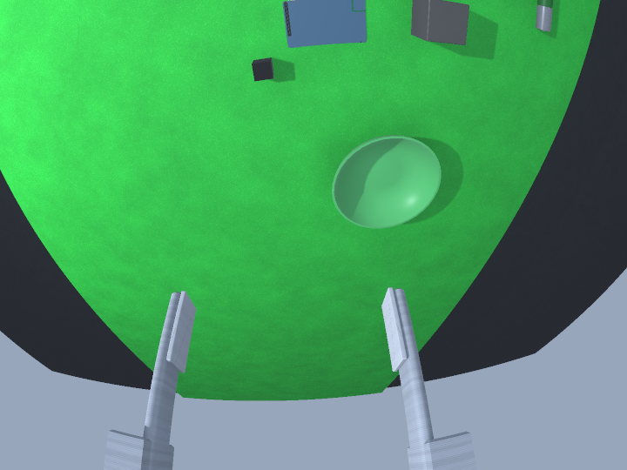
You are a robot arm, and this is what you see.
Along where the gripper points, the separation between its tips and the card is twenty-seven centimetres.
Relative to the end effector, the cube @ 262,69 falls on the left.
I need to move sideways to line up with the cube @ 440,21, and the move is fourteen centimetres to the right.
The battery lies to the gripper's right.
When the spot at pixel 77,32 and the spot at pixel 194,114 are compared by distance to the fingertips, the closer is the spot at pixel 194,114.
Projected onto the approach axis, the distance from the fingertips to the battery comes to twenty-seven centimetres.
